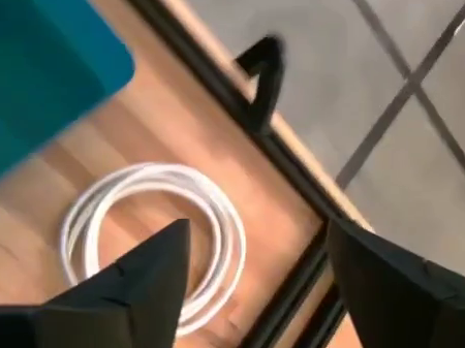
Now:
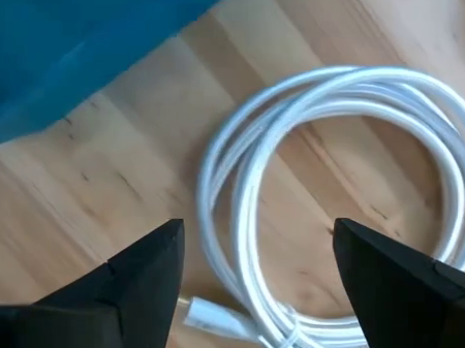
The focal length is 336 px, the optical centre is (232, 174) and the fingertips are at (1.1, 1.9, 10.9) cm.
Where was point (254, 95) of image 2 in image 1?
[90, 185]
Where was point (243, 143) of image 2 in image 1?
[87, 213]
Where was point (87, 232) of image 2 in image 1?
out of view
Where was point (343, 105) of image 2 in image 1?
[149, 185]
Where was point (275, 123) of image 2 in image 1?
[104, 200]
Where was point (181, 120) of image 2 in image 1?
[43, 204]
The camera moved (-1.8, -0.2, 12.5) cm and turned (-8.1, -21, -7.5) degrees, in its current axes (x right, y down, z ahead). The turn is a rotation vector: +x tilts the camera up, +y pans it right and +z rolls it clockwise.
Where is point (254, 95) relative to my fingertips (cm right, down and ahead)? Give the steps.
In image 1: (90, 185)
Lens distortion: small
With the camera's turn undone = (90, 185) rotated by (8.1, 21, 7.5) degrees = (223, 128)
Parallax in y = 128 - 95 = 33 px
Pixels from centre = 128 - 174 = -46 px
Depth = (focal length * move down - pixels from centre * move ahead) / parallax = (336 * (-0.2) - (-46) * 12.5) / 33 = (-67.2 - (-575)) / 33 = 507.8 / 33 = 15.4 cm
Right of the camera = (x - centre x) * depth / focal length = (254 - 232) * 15.4 / 336 = 1.0 cm
Down from the camera = (y - centre y) * depth / focal length = (95 - 174) * 15.4 / 336 = -3.6 cm
From the fingertips = (right, down, depth) - fingertips = (1.0, -3.6, 15.4) - (1.1, 1.9, 10.9) = (-0.1, -5.5, 4.5) cm
Would the fingertips close on that exact spot? no
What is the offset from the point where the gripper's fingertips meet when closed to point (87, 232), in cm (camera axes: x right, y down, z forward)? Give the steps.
In image 1: out of view, so can't triangulate
Depth ≈ 15.8 cm
Right of the camera = (x - centre x) * depth / focal length = (87 - 232) * 15.8 / 336 = -6.8 cm
Down from the camera = (y - centre y) * depth / focal length = (232 - 174) * 15.8 / 336 = 2.7 cm
From the fingertips = (right, down, depth) - fingertips = (-6.8, 2.7, 15.8) - (1.1, 1.9, 10.9) = (-7.9, 0.8, 4.9) cm
Would the fingertips close on that exact spot? no
